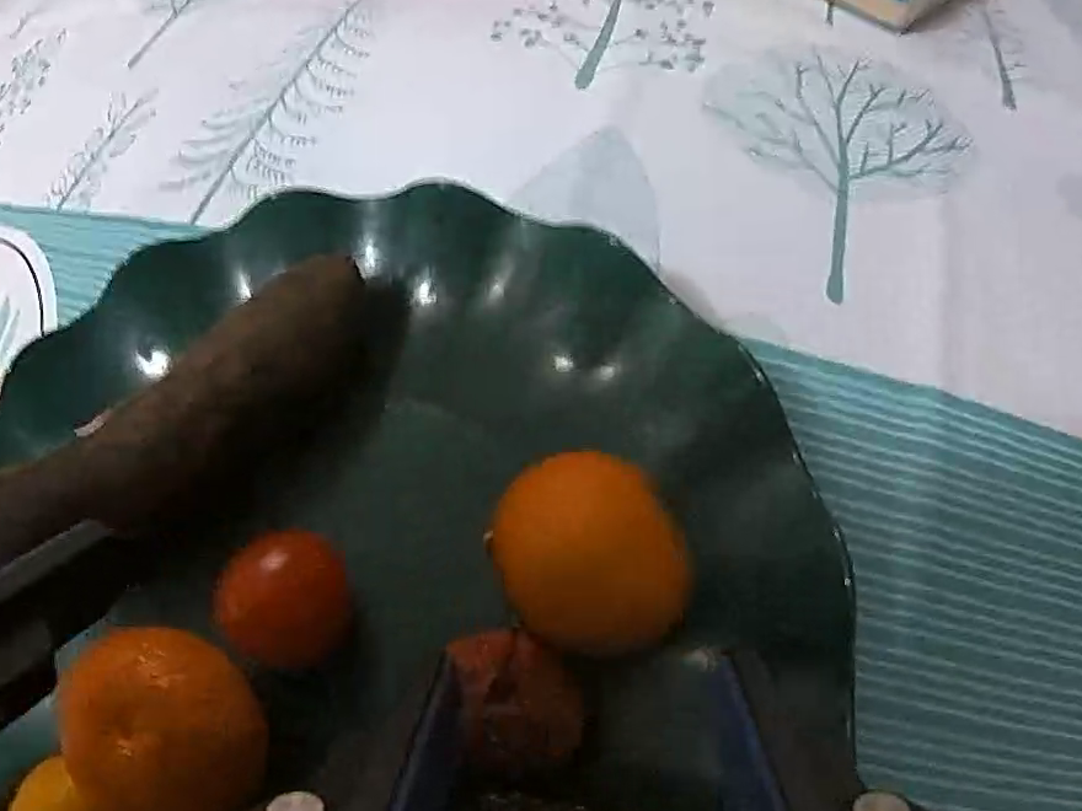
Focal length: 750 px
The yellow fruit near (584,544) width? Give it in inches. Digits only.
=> 1.4
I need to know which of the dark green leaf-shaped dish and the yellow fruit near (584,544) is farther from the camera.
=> dark green leaf-shaped dish
